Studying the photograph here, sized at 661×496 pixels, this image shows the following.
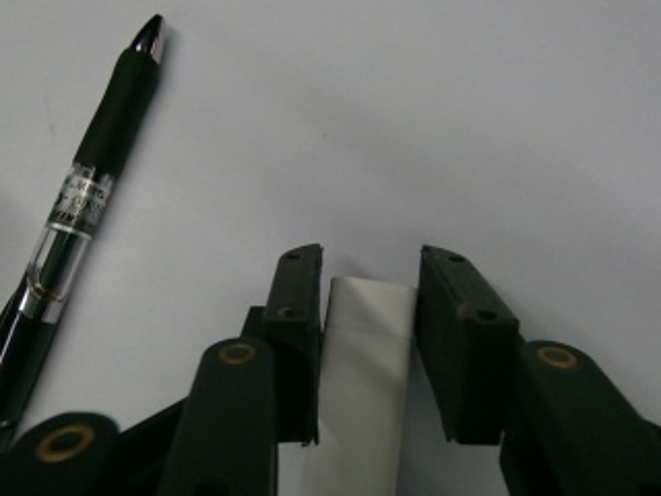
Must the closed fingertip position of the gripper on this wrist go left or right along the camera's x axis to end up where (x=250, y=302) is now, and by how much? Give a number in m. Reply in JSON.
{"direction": "left", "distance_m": 0.029}

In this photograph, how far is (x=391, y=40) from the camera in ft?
0.458

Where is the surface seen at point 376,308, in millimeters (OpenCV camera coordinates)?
(9, 12, 90)

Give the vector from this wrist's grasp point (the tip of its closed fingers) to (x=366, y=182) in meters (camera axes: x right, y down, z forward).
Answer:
(0.003, -0.025, 0.015)

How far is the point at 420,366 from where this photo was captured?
0.307 ft

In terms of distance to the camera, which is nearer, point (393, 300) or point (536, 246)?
point (393, 300)

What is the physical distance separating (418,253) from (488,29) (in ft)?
0.248

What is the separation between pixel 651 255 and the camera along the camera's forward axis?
0.385 feet

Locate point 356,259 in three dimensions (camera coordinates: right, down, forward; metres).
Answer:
(0.007, 0.003, 0.121)

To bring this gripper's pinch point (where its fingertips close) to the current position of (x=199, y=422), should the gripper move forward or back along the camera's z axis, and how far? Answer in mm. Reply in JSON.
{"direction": "back", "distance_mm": 58}

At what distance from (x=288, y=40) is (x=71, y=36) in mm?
73

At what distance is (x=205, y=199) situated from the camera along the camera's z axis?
0.422ft

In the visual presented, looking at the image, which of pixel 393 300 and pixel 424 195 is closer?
pixel 393 300

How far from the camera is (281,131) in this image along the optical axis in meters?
0.133

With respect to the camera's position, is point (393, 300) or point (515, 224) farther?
point (515, 224)

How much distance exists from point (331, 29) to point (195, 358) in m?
0.107

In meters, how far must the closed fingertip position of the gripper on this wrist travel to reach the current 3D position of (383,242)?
0.014

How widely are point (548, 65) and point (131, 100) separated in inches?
4.88

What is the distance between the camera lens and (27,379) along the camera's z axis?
11.3cm

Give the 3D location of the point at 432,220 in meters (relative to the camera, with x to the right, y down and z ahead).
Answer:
(0.028, -0.008, 0.123)

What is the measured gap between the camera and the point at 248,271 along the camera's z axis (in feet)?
0.401

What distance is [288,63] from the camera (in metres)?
0.139

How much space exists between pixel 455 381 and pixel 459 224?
5.8cm

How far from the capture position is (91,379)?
0.117m

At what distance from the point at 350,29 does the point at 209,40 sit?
4.5 cm
